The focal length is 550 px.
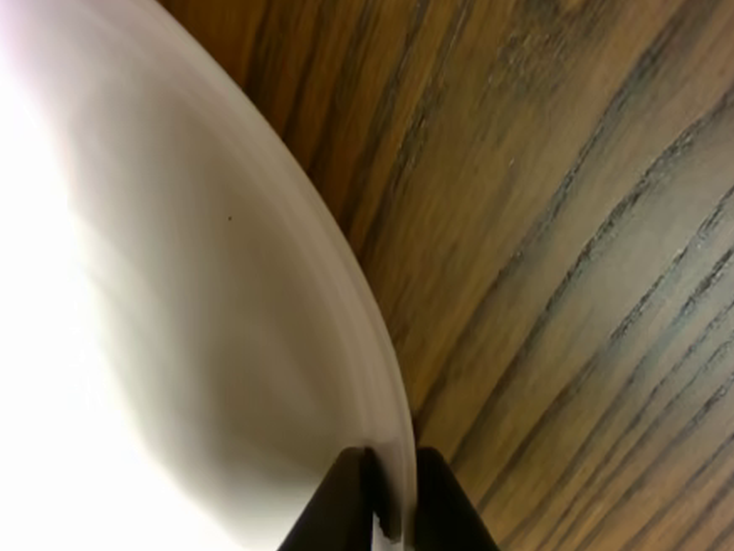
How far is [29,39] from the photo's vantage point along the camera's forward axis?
0.245ft

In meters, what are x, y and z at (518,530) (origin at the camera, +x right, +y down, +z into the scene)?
(0.031, 0.052, 0.109)

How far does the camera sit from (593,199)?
78 millimetres

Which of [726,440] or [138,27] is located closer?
[138,27]

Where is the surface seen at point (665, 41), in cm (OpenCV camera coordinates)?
(3.9, -3.0, 6.9)

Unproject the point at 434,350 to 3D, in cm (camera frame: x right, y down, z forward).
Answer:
(1.1, 1.2, 9.0)

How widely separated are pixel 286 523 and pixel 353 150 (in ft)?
0.242

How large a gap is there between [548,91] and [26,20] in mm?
70

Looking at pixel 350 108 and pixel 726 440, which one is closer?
pixel 350 108

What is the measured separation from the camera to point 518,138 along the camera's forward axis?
0.075 meters

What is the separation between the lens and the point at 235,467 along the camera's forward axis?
0.102m

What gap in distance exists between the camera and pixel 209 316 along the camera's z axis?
0.090 meters

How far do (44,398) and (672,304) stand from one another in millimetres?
108

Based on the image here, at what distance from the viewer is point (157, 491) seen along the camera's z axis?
10.5 cm

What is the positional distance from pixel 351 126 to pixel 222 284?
3.3cm

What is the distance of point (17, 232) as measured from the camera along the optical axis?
8.5 centimetres

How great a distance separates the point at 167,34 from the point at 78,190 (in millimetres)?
27

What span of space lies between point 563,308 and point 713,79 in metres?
0.038

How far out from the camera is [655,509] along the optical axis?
10.5cm

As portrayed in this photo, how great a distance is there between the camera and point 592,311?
0.086m
